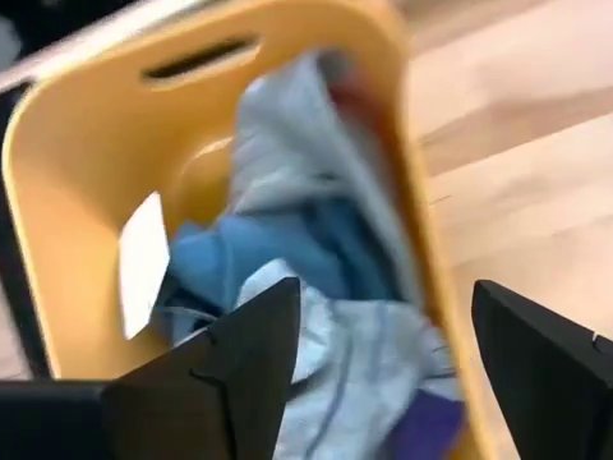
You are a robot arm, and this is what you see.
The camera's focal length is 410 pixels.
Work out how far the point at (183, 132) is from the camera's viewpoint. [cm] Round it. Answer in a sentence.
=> I'd say 21 cm.
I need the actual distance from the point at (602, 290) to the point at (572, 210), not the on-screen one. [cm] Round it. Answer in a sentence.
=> They're about 4 cm apart.
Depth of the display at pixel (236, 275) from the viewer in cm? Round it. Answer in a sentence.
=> I can't see the display here.
